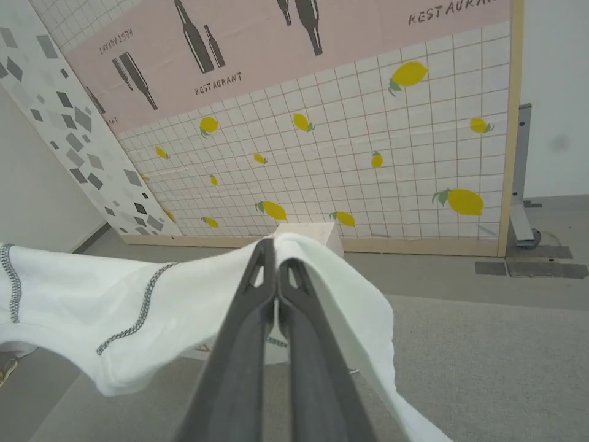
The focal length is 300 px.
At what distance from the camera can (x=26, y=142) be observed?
1521 mm

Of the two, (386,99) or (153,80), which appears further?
(153,80)

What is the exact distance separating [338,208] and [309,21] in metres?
0.532

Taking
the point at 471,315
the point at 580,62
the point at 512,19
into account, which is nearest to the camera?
the point at 471,315

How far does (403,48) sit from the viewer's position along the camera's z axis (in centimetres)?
65.9

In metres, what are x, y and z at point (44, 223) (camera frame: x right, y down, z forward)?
(-1.503, 0.017, 1.645)

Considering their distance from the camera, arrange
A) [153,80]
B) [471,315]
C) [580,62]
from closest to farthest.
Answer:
[471,315], [580,62], [153,80]

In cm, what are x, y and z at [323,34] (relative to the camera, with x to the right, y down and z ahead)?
(6.5, -42.8, 69.1)

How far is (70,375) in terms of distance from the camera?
3.506 feet

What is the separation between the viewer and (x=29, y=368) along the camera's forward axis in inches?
46.87

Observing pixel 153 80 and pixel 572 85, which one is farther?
pixel 153 80

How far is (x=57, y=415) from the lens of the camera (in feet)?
1.566

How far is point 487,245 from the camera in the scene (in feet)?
2.922

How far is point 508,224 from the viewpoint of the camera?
830 millimetres

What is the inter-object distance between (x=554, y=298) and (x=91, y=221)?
232.3cm

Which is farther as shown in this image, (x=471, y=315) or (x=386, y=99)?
(x=386, y=99)

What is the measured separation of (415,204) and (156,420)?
79.6 cm

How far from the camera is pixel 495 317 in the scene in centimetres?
41.8

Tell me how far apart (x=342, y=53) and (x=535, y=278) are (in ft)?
2.451

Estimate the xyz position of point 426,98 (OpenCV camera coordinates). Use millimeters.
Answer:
(296, -277, 706)

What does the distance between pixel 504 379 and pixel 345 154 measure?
2.096ft

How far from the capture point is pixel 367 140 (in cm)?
81.8

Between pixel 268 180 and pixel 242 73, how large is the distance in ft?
1.127
